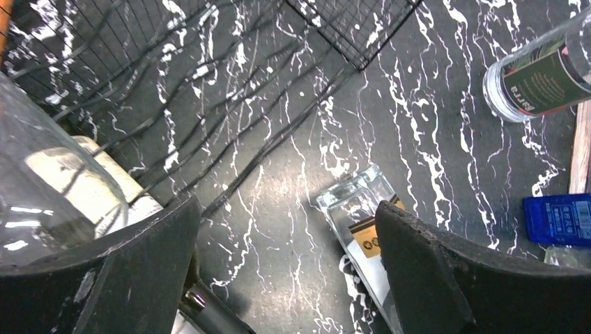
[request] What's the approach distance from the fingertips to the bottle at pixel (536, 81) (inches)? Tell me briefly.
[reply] 8.5 in from the fingertips.
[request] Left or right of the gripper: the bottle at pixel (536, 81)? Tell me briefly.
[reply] Right, I think.
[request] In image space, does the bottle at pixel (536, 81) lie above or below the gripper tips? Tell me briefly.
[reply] In the camera image, the bottle at pixel (536, 81) is above the gripper tips.
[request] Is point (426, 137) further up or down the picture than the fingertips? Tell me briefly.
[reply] Point (426, 137) is further up in the picture.
